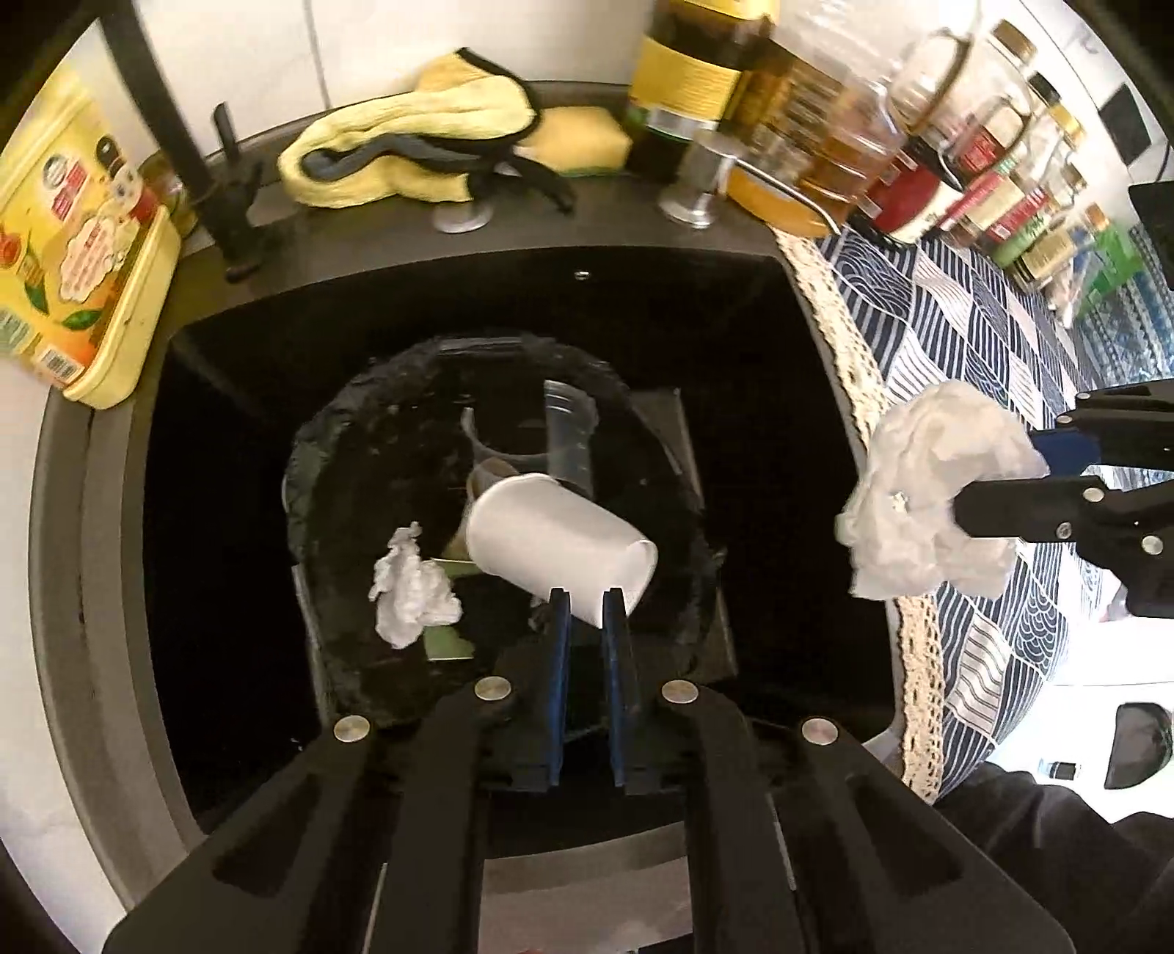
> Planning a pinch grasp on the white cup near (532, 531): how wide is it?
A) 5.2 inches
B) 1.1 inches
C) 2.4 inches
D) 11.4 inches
C
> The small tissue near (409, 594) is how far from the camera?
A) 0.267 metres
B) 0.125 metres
A
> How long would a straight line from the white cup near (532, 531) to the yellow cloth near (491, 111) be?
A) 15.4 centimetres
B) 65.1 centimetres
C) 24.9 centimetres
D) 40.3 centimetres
C
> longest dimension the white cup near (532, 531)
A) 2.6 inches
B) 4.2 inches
B
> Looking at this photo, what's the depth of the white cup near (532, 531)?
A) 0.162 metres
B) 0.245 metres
B
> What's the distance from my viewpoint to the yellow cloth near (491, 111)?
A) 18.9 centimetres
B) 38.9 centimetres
A
